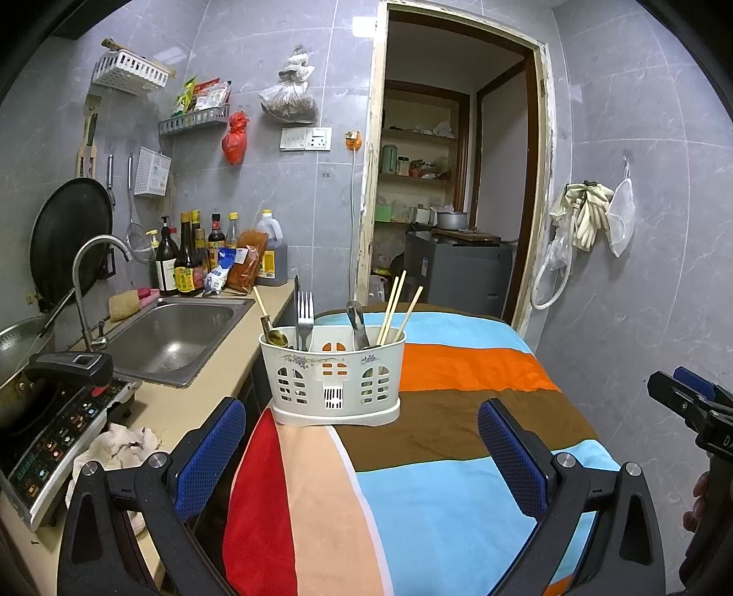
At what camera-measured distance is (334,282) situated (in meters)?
1.01

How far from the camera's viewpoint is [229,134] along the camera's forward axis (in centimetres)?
70.9

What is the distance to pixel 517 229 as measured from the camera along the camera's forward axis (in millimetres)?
1349

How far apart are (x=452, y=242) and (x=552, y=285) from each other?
571 millimetres

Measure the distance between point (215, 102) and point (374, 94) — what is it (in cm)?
53.8

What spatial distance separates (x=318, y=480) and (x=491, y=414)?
10.23 inches

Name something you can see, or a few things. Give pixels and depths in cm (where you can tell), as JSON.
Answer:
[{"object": "doorway", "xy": [440, 219], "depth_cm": 162.6}, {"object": "white plastic utensil caddy", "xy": [334, 379], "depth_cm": 34.0}, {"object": "tap", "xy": [78, 289]}, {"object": "table", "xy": [440, 496], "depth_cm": 26.3}, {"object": "steel sink", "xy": [170, 334], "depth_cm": 73.0}, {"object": "rag", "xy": [117, 452]}]

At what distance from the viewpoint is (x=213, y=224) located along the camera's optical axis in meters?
0.84

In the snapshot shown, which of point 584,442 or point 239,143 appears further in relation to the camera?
point 239,143

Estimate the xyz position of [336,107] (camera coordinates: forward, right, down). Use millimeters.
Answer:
(752, -85, -715)

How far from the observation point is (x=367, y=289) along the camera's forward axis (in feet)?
3.44

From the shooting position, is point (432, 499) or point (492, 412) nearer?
point (492, 412)

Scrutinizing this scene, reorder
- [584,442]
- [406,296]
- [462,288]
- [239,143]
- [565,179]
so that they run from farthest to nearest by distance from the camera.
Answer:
[406,296], [462,288], [565,179], [239,143], [584,442]

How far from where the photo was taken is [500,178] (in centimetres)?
148.5

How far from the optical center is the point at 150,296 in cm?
71.0

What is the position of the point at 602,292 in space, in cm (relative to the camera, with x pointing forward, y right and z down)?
(72.8, 85.3, -9.7)

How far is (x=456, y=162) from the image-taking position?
1.94 metres

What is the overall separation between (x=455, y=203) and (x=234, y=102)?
1.79m
